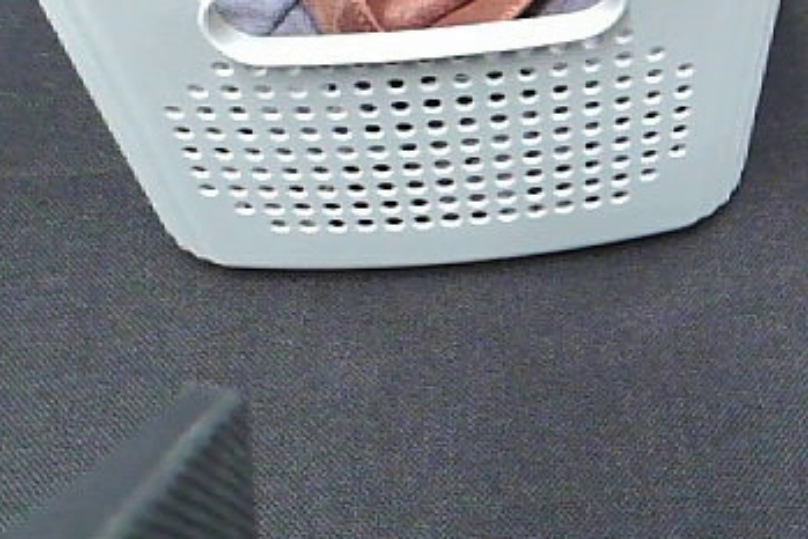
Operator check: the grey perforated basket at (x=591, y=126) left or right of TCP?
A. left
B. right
B
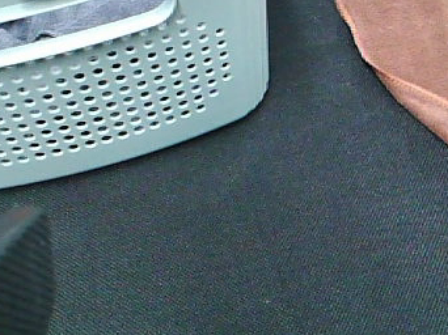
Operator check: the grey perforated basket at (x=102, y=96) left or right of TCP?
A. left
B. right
A
